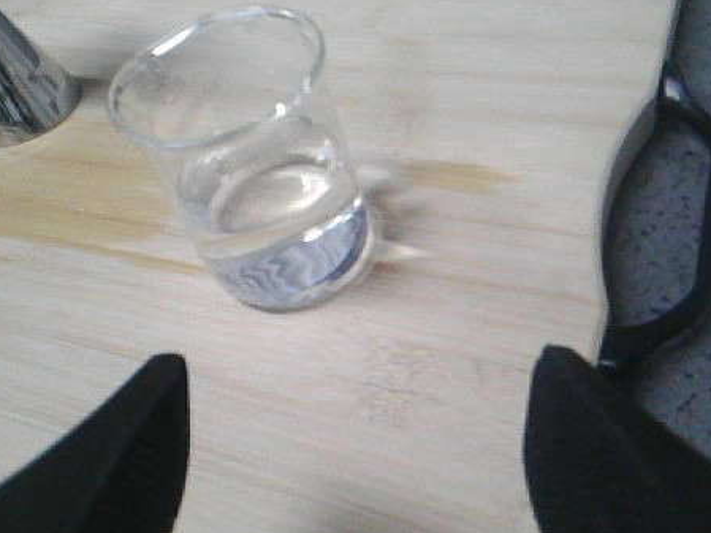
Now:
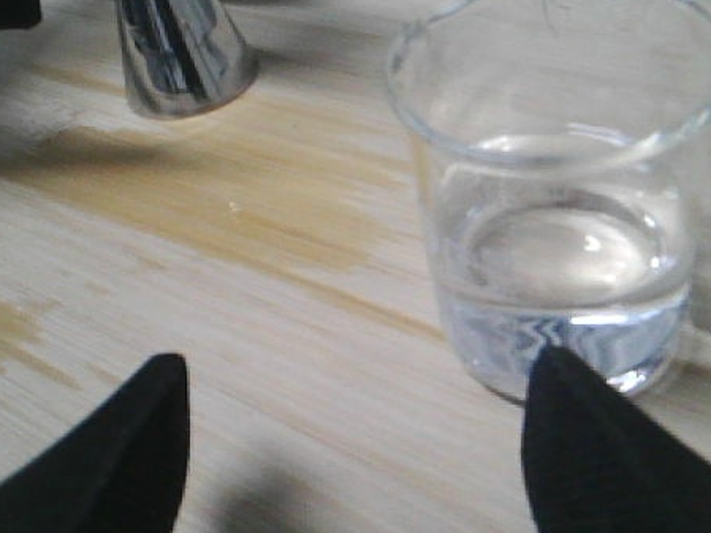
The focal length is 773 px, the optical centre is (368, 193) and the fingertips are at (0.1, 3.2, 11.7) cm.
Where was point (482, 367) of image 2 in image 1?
[233, 288]
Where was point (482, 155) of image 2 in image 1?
[192, 142]
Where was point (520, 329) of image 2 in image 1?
[252, 256]
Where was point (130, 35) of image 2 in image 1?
out of view
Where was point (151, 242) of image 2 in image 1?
out of view
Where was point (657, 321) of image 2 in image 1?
[340, 231]
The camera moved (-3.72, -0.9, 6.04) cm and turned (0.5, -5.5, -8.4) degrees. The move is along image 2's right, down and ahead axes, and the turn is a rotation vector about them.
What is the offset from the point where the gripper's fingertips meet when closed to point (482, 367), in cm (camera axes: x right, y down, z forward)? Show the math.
Match in image 1: (233, 288)
Lens distortion: small
Corrected for the turn = (233, 288) rotated by (-0.5, 5.5, 8.4) degrees = (295, 278)
Disparity in x = 295 - 482 = -187 px
Pixels from centre = 295 - 368 = -73 px
Depth = (focal length * move right - pixels from centre * move ahead) / disparity = (773 * (-3.72) - (-73) * 6.04) / (-187) = (-2875.56 - (-440.92)) / (-187) = -2434.64 / (-187) = 13.0 cm
Right of the camera = (x - centre x) * depth / focal length = (482 - 368) * 13.0 / 773 = 1.9 cm
Down from the camera = (y - centre y) * depth / focal length = (367 - 193) * 13.0 / 773 = 2.9 cm
From the fingertips = (right, down, depth) - fingertips = (1.9, 2.9, 13.0) - (0.1, 3.2, 11.7) = (1.8, -0.3, 1.3) cm
Between the fingers? maybe
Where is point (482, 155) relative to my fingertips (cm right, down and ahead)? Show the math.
Match in image 1: (192, 142)
Lens distortion: small
Corrected for the turn = (192, 142) rotated by (-0.5, 5.5, 8.4) degrees = (277, 130)
Disparity in x = 277 - 482 = -205 px
Pixels from centre = 277 - 368 = -91 px
Depth = (focal length * move right - pixels from centre * move ahead) / disparity = (773 * (-3.72) - (-91) * 6.04) / (-205) = (-2875.56 - (-549.64)) / (-205) = -2325.92 / (-205) = 11.3 cm
Right of the camera = (x - centre x) * depth / focal length = (482 - 368) * 11.3 / 773 = 1.7 cm
Down from the camera = (y - centre y) * depth / focal length = (155 - 193) * 11.3 / 773 = -0.6 cm
From the fingertips = (right, down, depth) - fingertips = (1.7, -0.6, 11.3) - (0.1, 3.2, 11.7) = (1.6, -3.8, -0.4) cm
Between the fingers? no
